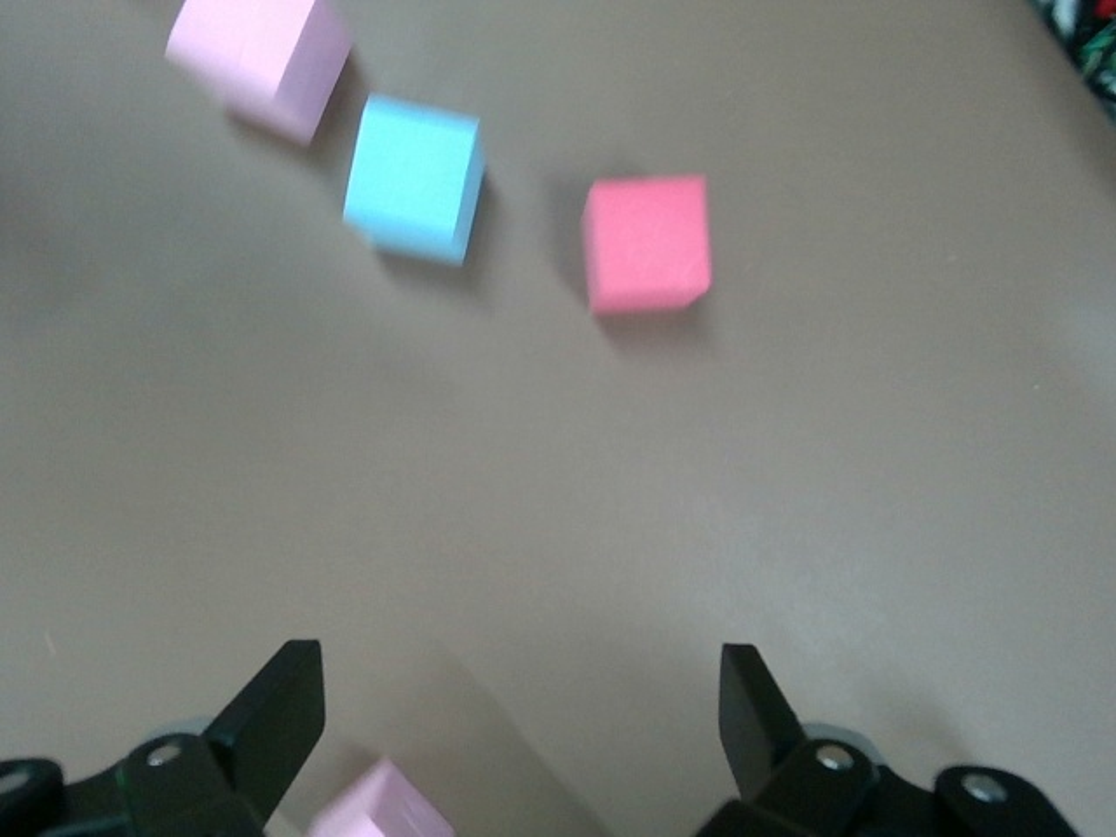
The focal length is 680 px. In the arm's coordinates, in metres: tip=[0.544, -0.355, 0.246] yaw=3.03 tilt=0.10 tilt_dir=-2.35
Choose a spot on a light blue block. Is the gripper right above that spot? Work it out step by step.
Light blue block: at (415, 173)
Spot straight below the gripper: (521, 525)
Offset right in the image ≈ -0.052 m
Offset up in the image ≈ 0.192 m
Image right, in the arm's axes = (cos(yaw), sin(yaw)) = (cos(3.03), sin(3.03)) = (-0.994, 0.111)
Image up, in the arm's axes = (-sin(yaw), cos(yaw)) = (-0.111, -0.994)
Move = offset right × image right + offset up × image up = -0.052 × (-0.994, 0.111) + 0.192 × (-0.111, -0.994) = (0.030, -0.197) m
New position = tip + move = (0.544, -0.355) + (0.030, -0.197) = (0.574, -0.552) m
Length of the move = √(0.030² + (-0.197)²) = 0.199 m
Lined up (within 0.02 m)? 0.199 ≥ 0.02, so no
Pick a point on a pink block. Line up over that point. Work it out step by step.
Pink block: at (646, 227)
Spot straight below the gripper: (521, 525)
Offset right in the image ≈ 0.068 m
Offset up in the image ≈ 0.165 m
Image right, in the arm's axes = (cos(yaw), sin(yaw)) = (cos(3.03), sin(3.03)) = (-0.994, 0.111)
Image up, in the arm's axes = (-sin(yaw), cos(yaw)) = (-0.111, -0.994)
Move = offset right × image right + offset up × image up = 0.068 × (-0.994, 0.111) + 0.165 × (-0.111, -0.994) = (-0.086, -0.156) m
New position = tip + move = (0.544, -0.355) + (-0.086, -0.156) = (0.458, -0.511) m
Length of the move = √((-0.086)² + (-0.156)²) = 0.178 m
Lined up to begin with (within 0.02 m)? 0.178 ≥ 0.02, so no
